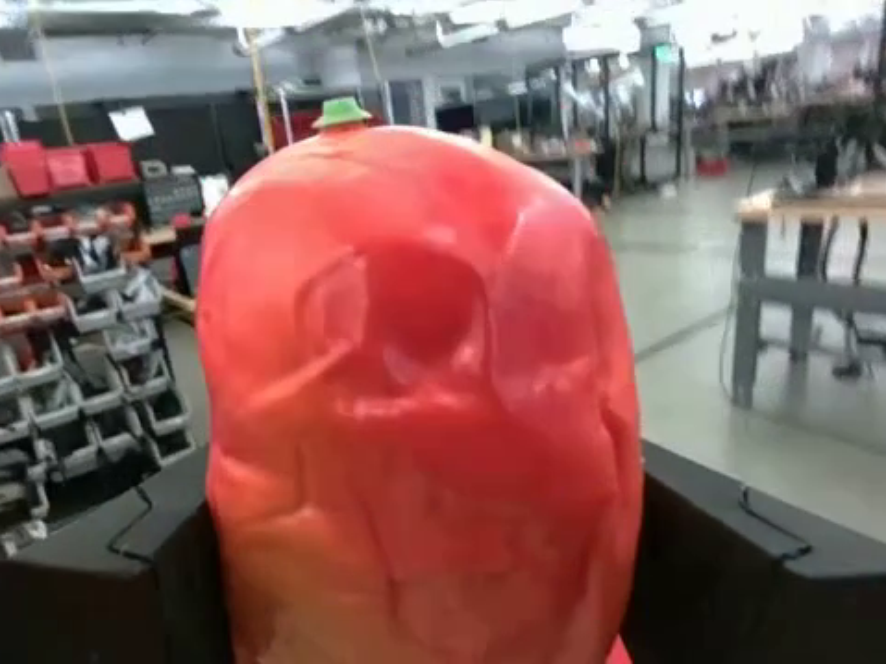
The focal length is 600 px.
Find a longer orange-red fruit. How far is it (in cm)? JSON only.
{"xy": [420, 368], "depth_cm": 7.0}
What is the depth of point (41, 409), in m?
2.103
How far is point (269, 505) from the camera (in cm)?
7.2
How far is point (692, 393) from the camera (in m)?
2.659
